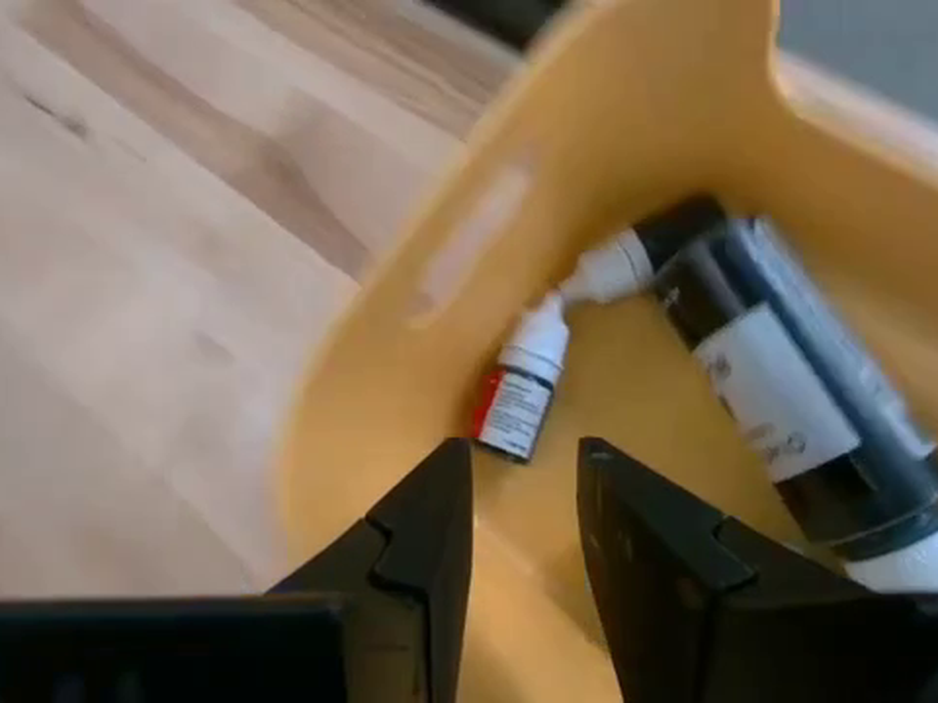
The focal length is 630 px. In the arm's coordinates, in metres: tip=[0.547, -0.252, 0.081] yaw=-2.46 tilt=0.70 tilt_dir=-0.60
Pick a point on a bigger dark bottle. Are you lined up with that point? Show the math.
Bigger dark bottle: at (796, 399)
Spot straight below the gripper: (567, 495)
Offset right in the image ≈ 0.054 m
Offset up in the image ≈ 0.017 m
Image right, in the arm's axes = (cos(yaw), sin(yaw)) = (cos(-2.46), sin(-2.46)) = (-0.777, -0.630)
Image up, in the arm's axes = (-sin(yaw), cos(yaw)) = (0.630, -0.777)
Move = offset right × image right + offset up × image up = 0.054 × (-0.777, -0.630) + 0.017 × (0.630, -0.777) = (-0.031, -0.047) m
Target = tip + move = (0.547, -0.252) + (-0.031, -0.047) = (0.516, -0.299) m
Length of the move = √((-0.031)² + (-0.047)²) = 0.056 m
Lined up (within 0.02 m)? 0.056 ≥ 0.02, so no
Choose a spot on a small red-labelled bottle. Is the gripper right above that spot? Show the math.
Small red-labelled bottle: at (518, 387)
Spot straight below the gripper: (567, 495)
Offset right in the image ≈ -0.010 m
Offset up in the image ≈ 0.026 m
Image right, in the arm's axes = (cos(yaw), sin(yaw)) = (cos(-2.46), sin(-2.46)) = (-0.777, -0.630)
Image up, in the arm's axes = (-sin(yaw), cos(yaw)) = (0.630, -0.777)
Move = offset right × image right + offset up × image up = -0.010 × (-0.777, -0.630) + 0.026 × (0.630, -0.777) = (0.024, -0.014) m
Target = tip + move = (0.547, -0.252) + (0.024, -0.014) = (0.571, -0.266) m
Length of the move = √(0.024² + (-0.014)²) = 0.028 m
Lined up (within 0.02 m)? 0.028 ≥ 0.02, so no
